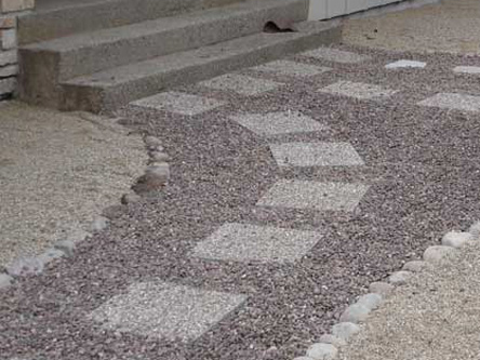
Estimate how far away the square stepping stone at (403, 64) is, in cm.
790.6
